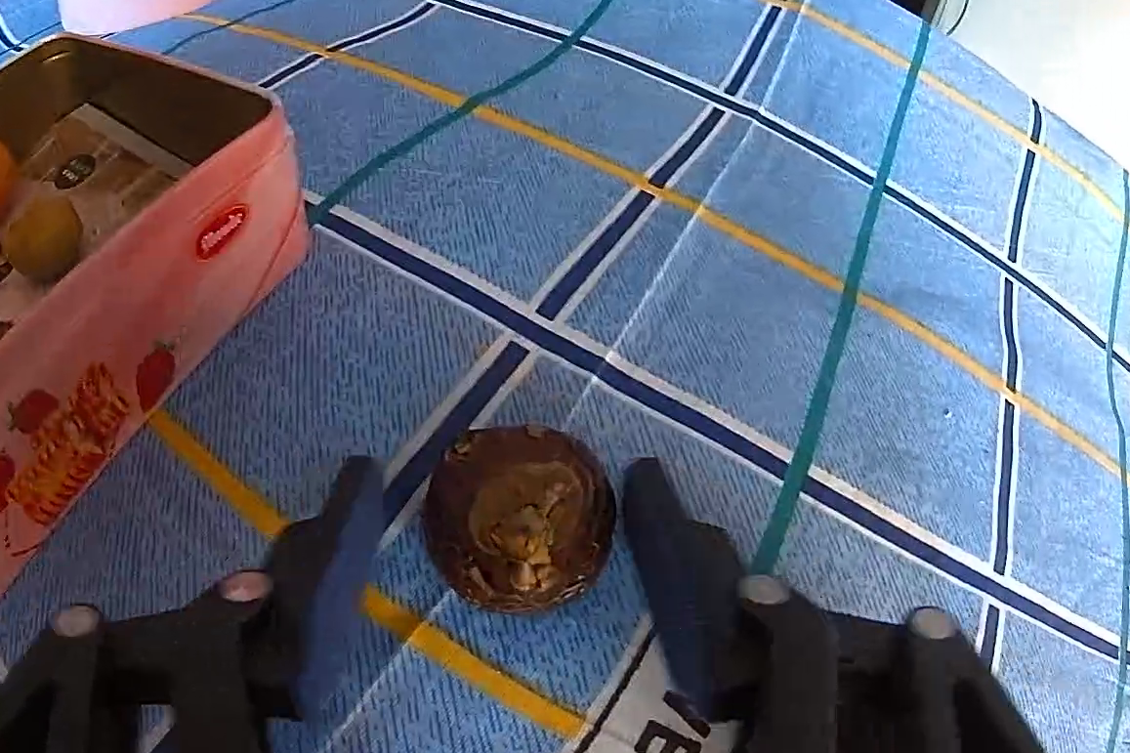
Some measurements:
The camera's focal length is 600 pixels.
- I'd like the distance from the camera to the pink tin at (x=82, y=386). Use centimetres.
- 10.5 cm
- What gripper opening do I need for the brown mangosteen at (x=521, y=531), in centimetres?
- 3.7 cm
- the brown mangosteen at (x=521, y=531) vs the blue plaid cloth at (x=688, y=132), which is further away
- the blue plaid cloth
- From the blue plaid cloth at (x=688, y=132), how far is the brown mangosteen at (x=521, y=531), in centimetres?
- 18.5 cm
